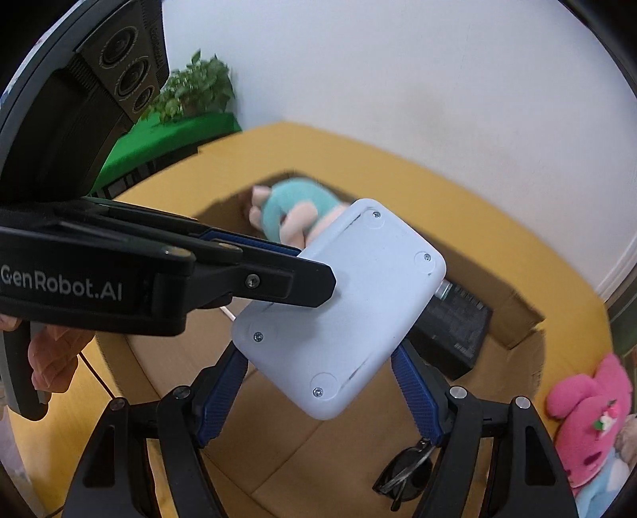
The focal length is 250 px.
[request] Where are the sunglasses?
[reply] The sunglasses are in the cardboard box.
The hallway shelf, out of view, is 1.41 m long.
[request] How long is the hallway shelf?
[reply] The hallway shelf is 1.41 m long.
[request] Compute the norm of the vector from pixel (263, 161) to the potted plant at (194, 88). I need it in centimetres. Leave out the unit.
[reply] 63
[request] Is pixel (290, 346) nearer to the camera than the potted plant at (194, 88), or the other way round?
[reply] pixel (290, 346)
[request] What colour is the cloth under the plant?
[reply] Bright green
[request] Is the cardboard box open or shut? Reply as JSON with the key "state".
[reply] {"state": "open"}
